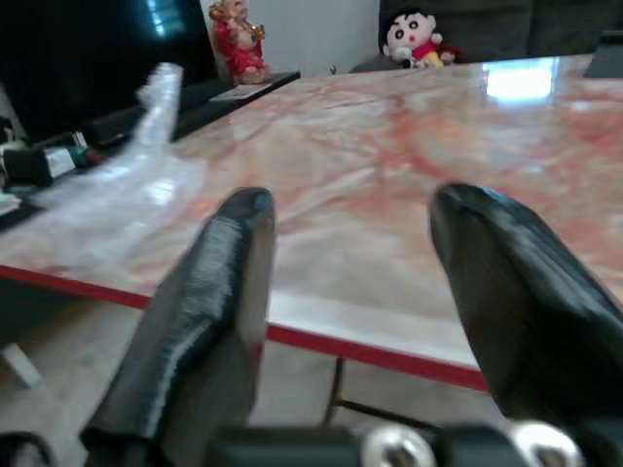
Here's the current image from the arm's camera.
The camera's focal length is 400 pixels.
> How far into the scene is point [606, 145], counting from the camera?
about 16.4 inches
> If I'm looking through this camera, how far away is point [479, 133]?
about 19.7 inches
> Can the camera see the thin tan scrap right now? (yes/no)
no
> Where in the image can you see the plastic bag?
[126, 175]
